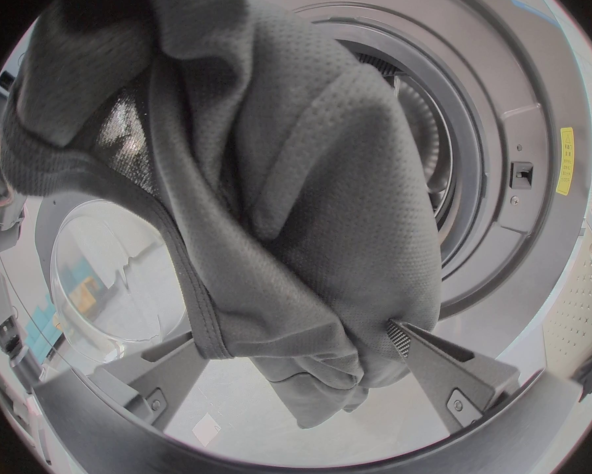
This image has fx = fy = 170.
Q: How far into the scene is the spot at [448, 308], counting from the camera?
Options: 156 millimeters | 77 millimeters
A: 156 millimeters
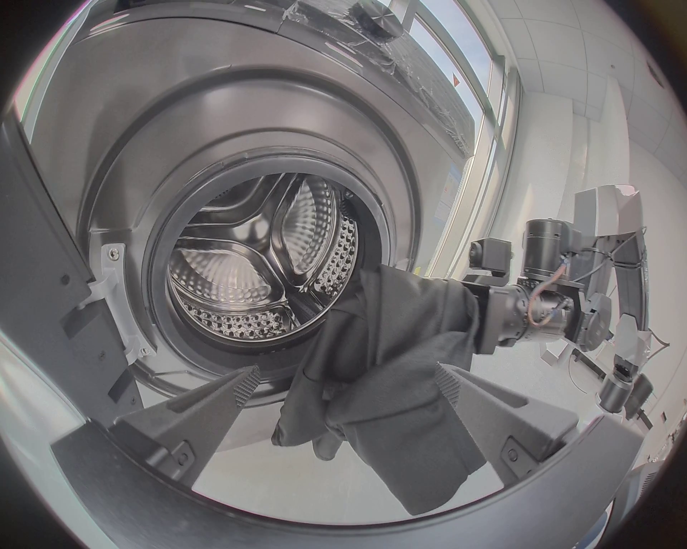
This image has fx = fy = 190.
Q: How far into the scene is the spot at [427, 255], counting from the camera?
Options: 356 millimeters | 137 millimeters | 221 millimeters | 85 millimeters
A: 356 millimeters
